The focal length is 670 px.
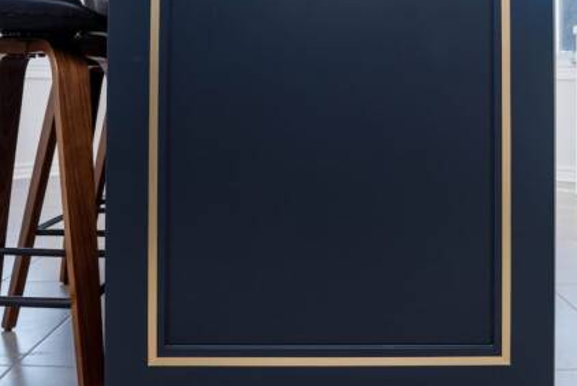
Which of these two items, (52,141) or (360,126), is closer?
(360,126)

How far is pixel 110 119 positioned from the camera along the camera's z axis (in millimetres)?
1100

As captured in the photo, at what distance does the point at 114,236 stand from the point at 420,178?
1.55ft

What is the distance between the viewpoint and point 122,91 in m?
1.06

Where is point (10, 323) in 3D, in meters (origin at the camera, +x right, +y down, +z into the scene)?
(-0.71, 0.33, 1.92)

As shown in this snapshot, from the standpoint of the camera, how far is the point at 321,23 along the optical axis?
1025 mm

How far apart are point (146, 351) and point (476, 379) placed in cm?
51

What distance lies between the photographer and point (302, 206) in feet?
3.45

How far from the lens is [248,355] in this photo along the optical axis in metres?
1.07

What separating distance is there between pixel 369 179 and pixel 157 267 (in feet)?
1.15

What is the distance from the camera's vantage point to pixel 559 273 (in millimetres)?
2302

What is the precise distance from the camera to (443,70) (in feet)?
3.29

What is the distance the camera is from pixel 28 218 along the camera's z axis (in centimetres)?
187

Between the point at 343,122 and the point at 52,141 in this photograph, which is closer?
the point at 343,122

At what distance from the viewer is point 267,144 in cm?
105

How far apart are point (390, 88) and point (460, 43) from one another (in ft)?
0.42

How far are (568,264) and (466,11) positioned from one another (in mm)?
1689

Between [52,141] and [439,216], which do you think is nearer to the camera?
[439,216]

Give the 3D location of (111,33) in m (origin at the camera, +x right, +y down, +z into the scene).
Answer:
(-0.26, -0.25, 1.06)

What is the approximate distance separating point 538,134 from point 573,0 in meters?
4.29

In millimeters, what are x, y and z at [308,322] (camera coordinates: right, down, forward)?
(37, 198, 1064)
